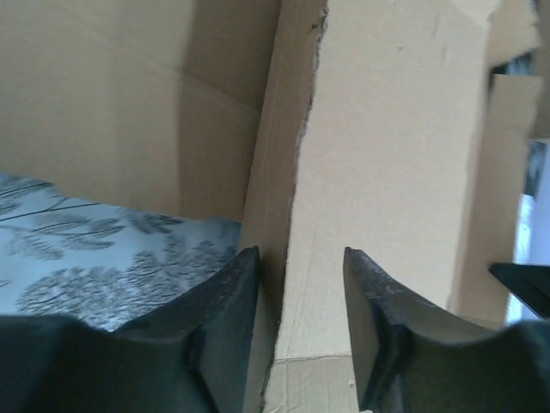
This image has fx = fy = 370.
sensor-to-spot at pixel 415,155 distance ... 28.6 centimetres
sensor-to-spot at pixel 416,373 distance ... 5.1 centimetres
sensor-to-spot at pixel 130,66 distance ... 15.2 centimetres
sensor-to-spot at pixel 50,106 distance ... 13.6 centimetres
